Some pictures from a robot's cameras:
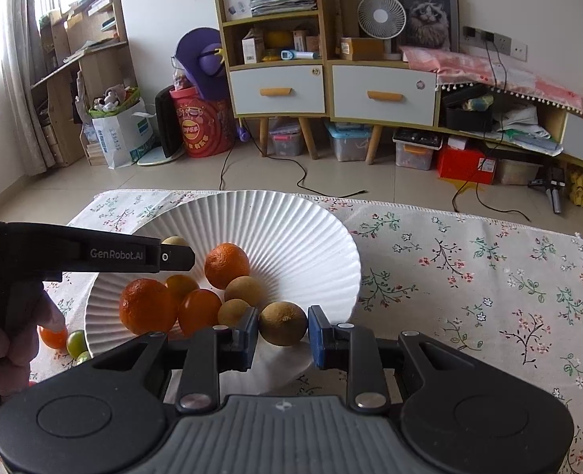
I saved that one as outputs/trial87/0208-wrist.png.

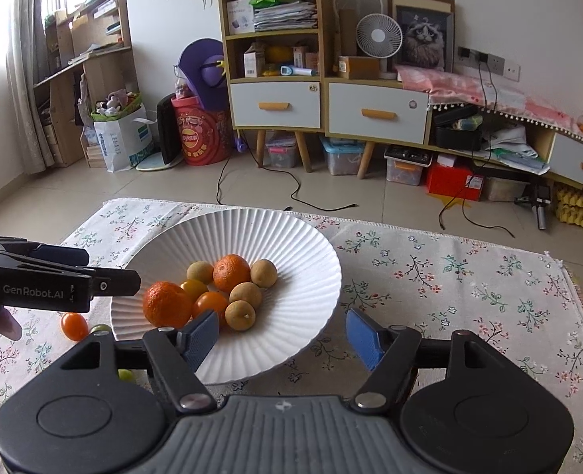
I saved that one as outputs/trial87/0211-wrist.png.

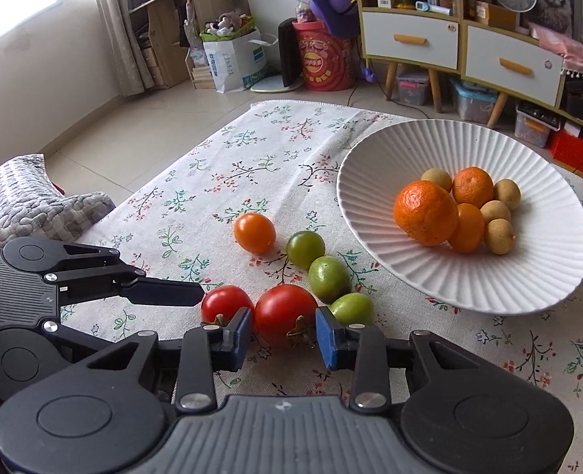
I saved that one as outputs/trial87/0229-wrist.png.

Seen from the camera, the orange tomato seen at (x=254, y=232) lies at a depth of 8.7 inches.
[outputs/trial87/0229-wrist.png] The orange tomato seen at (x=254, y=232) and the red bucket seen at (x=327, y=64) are 47.7 inches apart.
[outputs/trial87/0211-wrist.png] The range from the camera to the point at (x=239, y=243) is 12.5 inches.
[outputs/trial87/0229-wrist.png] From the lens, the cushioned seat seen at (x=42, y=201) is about 11.0 inches away.
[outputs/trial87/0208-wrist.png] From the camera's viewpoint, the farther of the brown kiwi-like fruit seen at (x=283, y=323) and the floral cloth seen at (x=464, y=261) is the floral cloth.
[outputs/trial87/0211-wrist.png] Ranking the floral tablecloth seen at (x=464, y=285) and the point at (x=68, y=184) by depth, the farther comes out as the point at (x=68, y=184).
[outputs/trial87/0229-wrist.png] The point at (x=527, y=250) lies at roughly 6.6 inches from the camera.
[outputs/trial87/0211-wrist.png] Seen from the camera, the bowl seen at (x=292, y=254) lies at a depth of 11.5 inches.
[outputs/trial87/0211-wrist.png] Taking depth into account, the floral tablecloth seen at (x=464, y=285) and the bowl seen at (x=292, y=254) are 7.5 inches apart.
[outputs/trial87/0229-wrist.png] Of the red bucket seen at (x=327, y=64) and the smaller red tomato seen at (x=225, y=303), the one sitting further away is the red bucket.
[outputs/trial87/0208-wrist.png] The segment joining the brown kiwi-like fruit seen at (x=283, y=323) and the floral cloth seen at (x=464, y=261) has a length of 8.0 inches.
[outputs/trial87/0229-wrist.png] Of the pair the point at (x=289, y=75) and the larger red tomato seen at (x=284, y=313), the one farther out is the point at (x=289, y=75).
